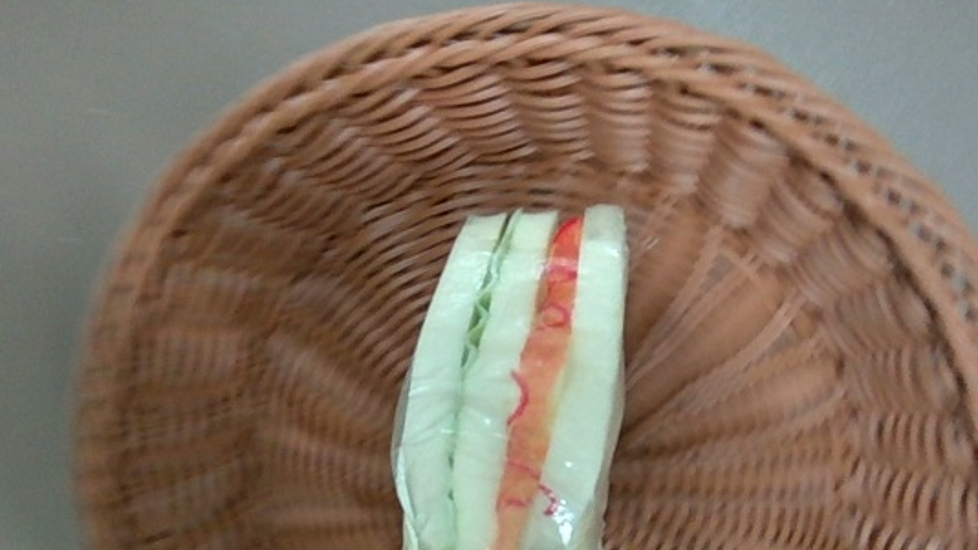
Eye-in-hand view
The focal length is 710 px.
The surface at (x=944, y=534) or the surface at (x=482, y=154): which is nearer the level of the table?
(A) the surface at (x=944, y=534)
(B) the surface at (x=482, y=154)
B
